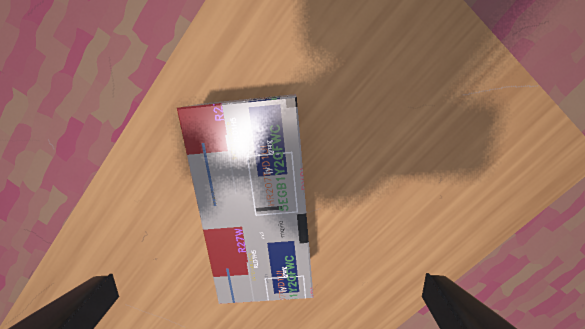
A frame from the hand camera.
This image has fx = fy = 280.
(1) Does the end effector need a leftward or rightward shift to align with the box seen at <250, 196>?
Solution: Left.
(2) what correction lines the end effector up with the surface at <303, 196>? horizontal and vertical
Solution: Right: 1.3cm, up: 1.1cm.
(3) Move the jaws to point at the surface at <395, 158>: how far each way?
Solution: Right: 6.8cm, up: 1.9cm.
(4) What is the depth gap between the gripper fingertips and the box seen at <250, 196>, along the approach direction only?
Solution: 4.8cm.
